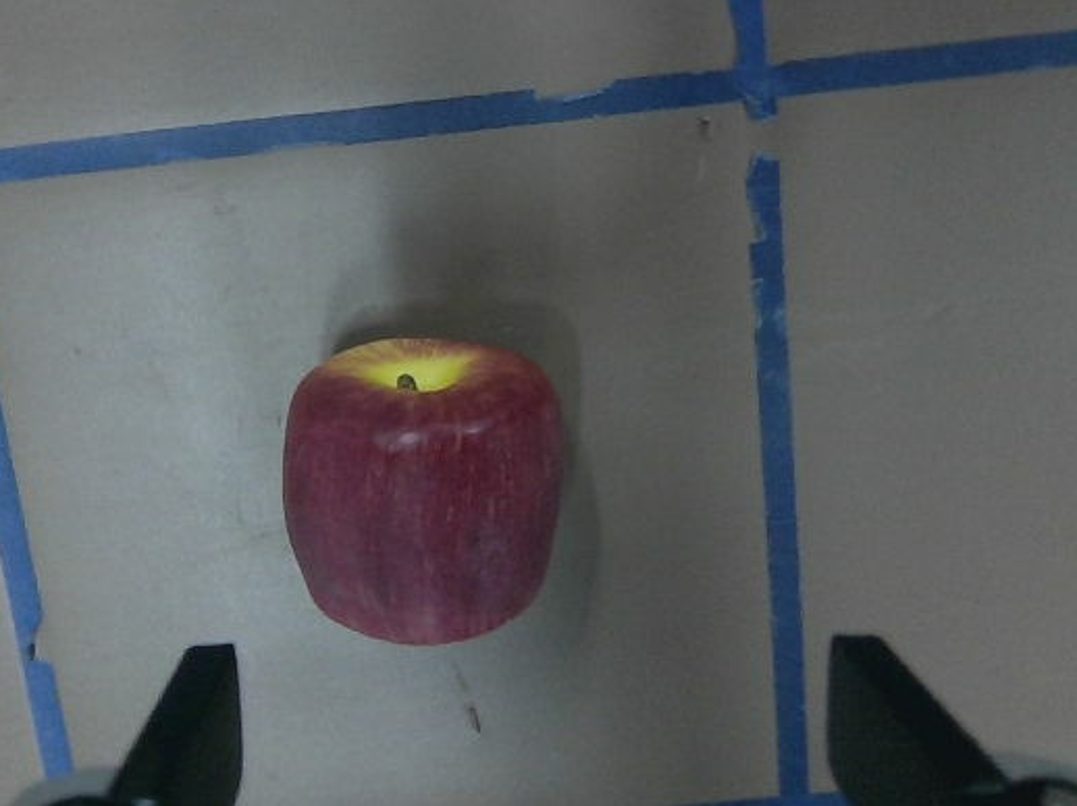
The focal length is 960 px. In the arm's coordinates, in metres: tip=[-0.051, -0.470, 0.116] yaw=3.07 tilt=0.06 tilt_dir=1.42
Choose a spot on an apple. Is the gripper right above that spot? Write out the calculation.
Apple: pixel (421, 482)
Going straight down, the gripper lands at: (507, 500)
Gap right in the picture ≈ -0.021 m
Gap up in the picture ≈ 0.008 m
Picture right, in the arm's axes = (cos(yaw), sin(yaw)) = (cos(3.07), sin(3.07)) = (-0.997, 0.072)
Picture up, in the arm's axes = (-sin(yaw), cos(yaw)) = (-0.072, -0.997)
Move = gap right · picture right + gap up · picture up = -0.021 · (-0.997, 0.072) + 0.008 · (-0.072, -0.997) = (0.020, -0.009) m
New position = tip + move = (-0.051, -0.470) + (0.020, -0.009) = (-0.031, -0.479) m
Distance to move = √(0.020² + (-0.009)²) = 0.022 m
Lined up (within 0.02 m)? 0.022 ≥ 0.02, so no
